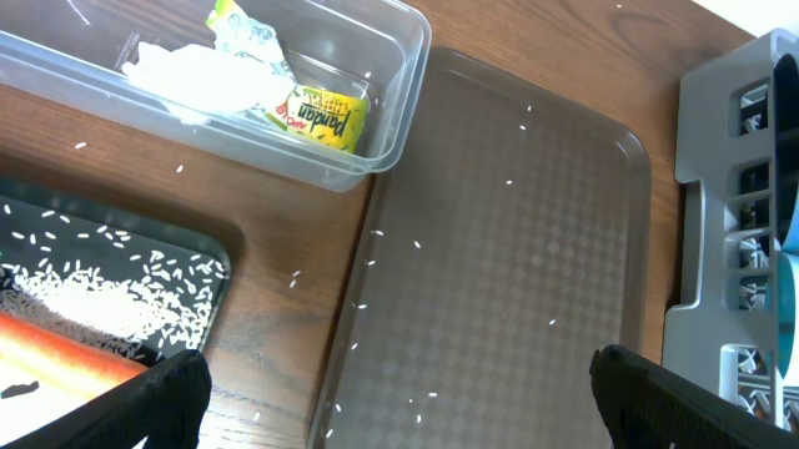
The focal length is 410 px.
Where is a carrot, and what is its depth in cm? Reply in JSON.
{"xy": [65, 363], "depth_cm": 24.7}
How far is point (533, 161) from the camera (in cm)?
41.8
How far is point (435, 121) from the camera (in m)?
0.390
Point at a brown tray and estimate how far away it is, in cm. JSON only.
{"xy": [483, 309], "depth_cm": 36.7}
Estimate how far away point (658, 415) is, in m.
0.072
